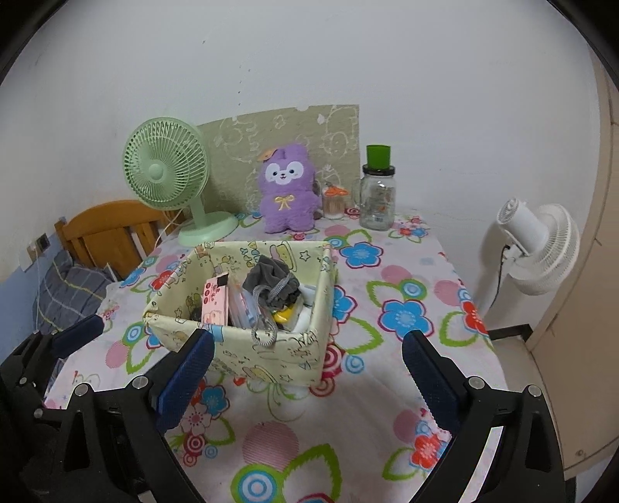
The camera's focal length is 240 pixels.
(1) Between the green lid and the pale yellow fabric box, which is at greater depth?
Solution: the green lid
(2) Which has the larger distance to the camera, the purple plush rabbit or the green desk fan?
Solution: the purple plush rabbit
(3) How wide does the purple plush rabbit measure, in centimetres? No need to be exact.
Solution: 12 centimeters
